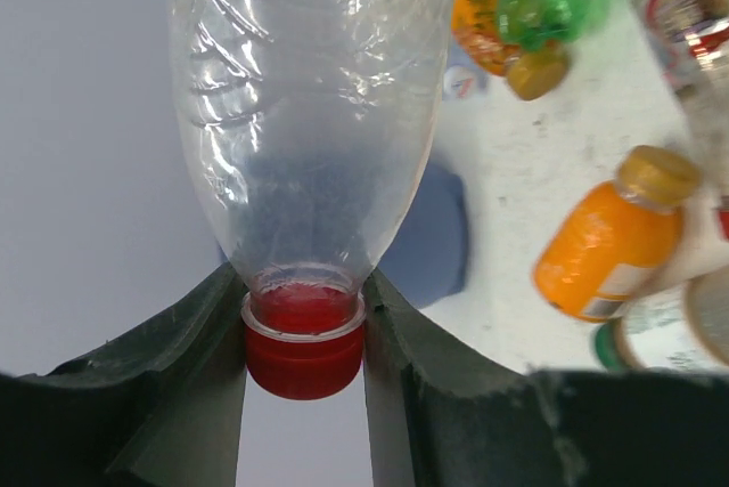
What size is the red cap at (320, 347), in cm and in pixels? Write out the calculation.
Real size ≈ 2.7 cm
Edges: (245, 347), (362, 347)
Apparent size = 362 - 245 = 117 px
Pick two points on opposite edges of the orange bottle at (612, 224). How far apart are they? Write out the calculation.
Real size ≈ 6.1 cm
Edges: (585, 197), (657, 269)
Apparent size = sqrt((657 - 585)^2 + (269 - 197)^2) = 102 px
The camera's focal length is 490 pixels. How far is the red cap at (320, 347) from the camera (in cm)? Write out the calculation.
Depth = focal length * real size / apparent size = 490 * 2.7 / 117 = 11.3 cm
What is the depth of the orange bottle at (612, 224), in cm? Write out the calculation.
Depth = focal length * real size / apparent size = 490 * 6.1 / 102 = 29.3 cm
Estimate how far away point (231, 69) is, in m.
0.094
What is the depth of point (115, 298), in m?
0.679
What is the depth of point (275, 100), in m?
0.095
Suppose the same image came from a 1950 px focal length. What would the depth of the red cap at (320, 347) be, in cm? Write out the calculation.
Depth = focal length * real size / apparent size = 1950 * 2.7 / 117 = 45.0 cm
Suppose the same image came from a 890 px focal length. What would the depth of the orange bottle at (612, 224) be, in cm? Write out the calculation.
Depth = focal length * real size / apparent size = 890 * 6.1 / 102 = 53.2 cm
